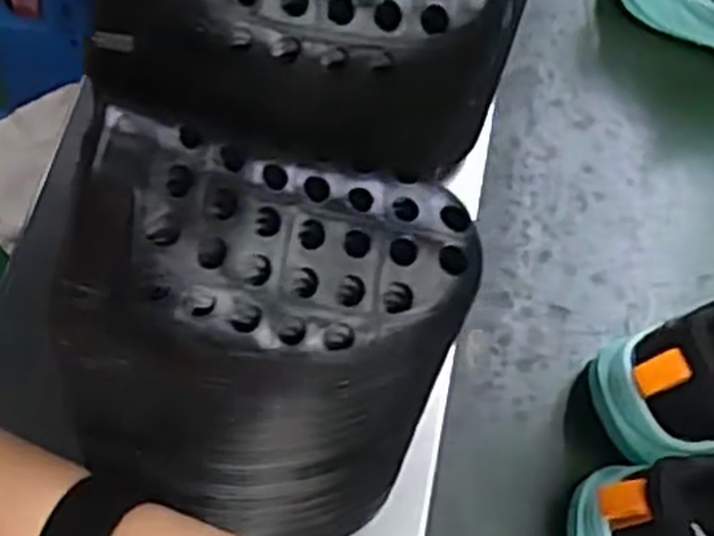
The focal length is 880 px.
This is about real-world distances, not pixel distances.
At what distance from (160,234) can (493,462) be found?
0.882 feet

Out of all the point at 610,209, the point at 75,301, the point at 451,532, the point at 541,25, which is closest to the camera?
the point at 75,301

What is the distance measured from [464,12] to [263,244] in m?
0.092

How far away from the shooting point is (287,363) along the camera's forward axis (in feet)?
0.881

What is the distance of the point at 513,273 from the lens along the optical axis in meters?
0.503

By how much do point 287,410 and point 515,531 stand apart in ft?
0.674

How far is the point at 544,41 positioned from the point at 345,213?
0.351 m

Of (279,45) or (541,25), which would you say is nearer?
(279,45)

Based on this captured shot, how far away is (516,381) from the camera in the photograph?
476 mm

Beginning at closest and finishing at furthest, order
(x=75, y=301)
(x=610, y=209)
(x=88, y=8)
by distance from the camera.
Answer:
(x=75, y=301), (x=610, y=209), (x=88, y=8)

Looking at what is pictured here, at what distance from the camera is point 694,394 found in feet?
1.328

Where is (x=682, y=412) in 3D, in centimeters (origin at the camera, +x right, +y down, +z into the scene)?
(14.7, 6.7, 41.8)

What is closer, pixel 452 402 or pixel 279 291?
pixel 279 291

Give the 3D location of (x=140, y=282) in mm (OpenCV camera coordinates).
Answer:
(-64, 4, 254)

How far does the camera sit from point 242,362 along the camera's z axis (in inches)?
10.52

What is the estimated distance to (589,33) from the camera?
0.585m

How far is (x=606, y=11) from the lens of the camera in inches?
23.38

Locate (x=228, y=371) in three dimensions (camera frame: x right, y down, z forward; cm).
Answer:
(-4.1, 3.2, 26.9)

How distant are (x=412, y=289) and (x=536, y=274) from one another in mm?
250

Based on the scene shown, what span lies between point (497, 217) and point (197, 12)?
299 millimetres

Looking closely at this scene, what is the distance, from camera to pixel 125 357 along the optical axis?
10.57 inches

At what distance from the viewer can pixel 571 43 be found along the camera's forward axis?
0.579 meters

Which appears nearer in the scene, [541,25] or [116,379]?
[116,379]
